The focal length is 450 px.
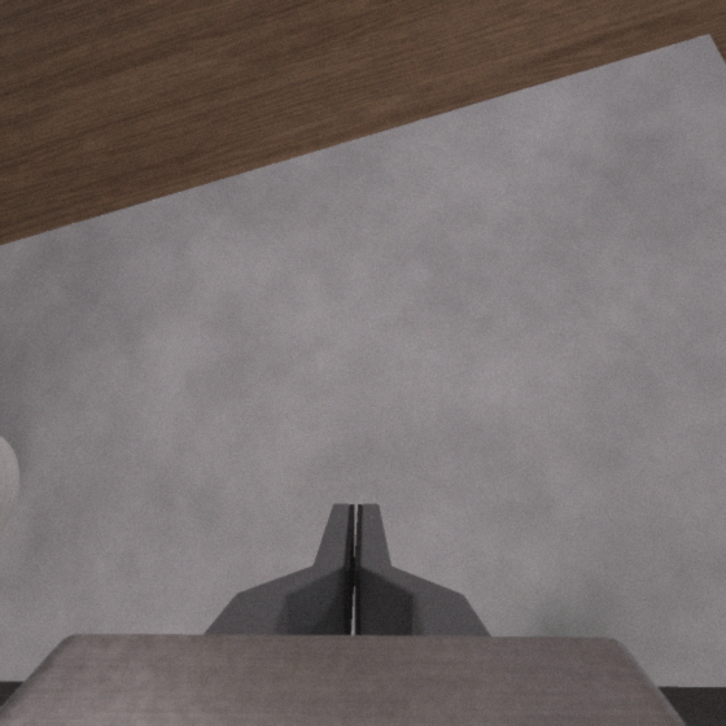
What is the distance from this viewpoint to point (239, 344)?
303 mm

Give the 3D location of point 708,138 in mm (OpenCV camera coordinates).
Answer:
(219, -143, 285)

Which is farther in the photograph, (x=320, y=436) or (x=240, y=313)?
(x=240, y=313)

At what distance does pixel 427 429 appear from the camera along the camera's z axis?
0.884 feet

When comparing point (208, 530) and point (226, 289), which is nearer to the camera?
point (208, 530)

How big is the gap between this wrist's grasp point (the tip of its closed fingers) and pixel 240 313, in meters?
0.22

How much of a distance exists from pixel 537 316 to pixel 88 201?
5.612 feet

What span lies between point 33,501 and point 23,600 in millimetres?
61

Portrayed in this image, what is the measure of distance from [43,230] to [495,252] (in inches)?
68.96

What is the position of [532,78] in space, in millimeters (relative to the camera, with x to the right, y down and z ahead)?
(515, -866, 1366)

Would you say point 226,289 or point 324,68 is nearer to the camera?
point 226,289

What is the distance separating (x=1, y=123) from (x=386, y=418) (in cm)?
217.6

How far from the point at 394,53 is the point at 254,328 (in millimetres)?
1541

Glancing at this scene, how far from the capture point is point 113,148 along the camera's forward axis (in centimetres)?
156.8

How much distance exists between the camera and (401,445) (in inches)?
10.62

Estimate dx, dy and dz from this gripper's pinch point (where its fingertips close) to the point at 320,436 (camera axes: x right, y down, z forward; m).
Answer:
(-0.024, -0.002, 0.157)

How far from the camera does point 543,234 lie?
0.942 ft

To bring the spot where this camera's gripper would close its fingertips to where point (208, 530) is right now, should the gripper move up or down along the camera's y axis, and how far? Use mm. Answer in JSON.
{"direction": "down", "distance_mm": 55}

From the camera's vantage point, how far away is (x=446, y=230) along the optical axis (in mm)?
299

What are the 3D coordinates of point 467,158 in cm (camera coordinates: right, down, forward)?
(7.2, -14.0, 30.9)

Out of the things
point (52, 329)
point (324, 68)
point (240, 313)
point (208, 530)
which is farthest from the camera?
point (324, 68)

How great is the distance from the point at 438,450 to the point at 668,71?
0.969 ft

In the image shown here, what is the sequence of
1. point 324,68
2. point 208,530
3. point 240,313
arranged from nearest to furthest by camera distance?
point 208,530, point 240,313, point 324,68

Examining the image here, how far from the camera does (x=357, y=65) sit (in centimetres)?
148.5

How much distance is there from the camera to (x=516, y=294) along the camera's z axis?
0.28m

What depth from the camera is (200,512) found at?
0.28 metres
